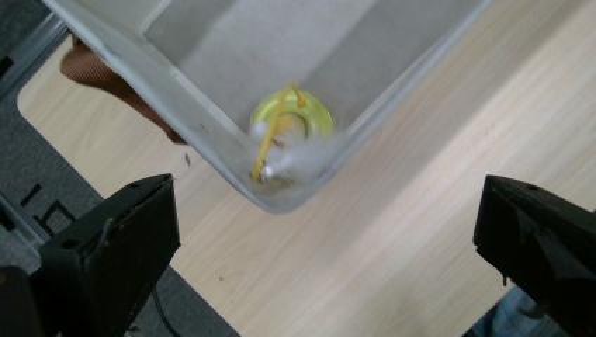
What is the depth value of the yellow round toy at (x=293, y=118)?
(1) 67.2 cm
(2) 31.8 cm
(2) 31.8 cm
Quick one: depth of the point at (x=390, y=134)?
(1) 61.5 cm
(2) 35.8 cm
(2) 35.8 cm
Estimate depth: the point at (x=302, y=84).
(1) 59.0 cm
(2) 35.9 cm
(2) 35.9 cm
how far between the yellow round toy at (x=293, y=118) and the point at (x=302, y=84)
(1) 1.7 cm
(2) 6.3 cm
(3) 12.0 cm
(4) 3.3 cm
(2) 6.3 cm
